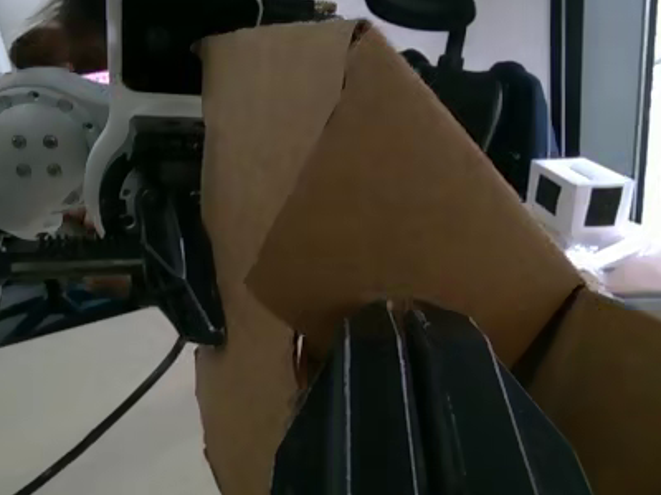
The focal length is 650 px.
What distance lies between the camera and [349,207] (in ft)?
0.30

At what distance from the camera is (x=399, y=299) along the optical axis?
9.6 cm

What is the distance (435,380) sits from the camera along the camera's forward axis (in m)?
0.07

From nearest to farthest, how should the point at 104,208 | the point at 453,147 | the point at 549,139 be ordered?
1. the point at 453,147
2. the point at 104,208
3. the point at 549,139

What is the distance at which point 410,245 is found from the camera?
0.314ft

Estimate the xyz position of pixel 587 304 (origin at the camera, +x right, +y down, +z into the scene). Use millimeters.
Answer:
(42, 9, 103)

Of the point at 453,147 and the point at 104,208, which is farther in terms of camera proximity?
the point at 104,208

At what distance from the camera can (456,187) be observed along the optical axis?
0.314 ft

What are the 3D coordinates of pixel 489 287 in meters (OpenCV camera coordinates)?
(0.025, 0.006, 0.100)

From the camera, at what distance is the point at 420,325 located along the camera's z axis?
7.8 cm

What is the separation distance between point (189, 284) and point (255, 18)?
0.09 metres

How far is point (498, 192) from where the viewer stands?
9.8 centimetres

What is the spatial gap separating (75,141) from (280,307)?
0.21m

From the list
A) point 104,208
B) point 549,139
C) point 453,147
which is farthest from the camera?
point 549,139

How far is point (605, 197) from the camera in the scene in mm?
626

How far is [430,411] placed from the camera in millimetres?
67

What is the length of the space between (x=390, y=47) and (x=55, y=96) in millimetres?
220

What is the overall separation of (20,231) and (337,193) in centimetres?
23.7

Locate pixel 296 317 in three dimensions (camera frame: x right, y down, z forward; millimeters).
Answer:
(-5, 11, 98)

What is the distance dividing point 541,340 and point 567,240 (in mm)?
561

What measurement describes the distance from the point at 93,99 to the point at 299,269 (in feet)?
0.69

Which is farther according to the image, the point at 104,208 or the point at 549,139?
the point at 549,139
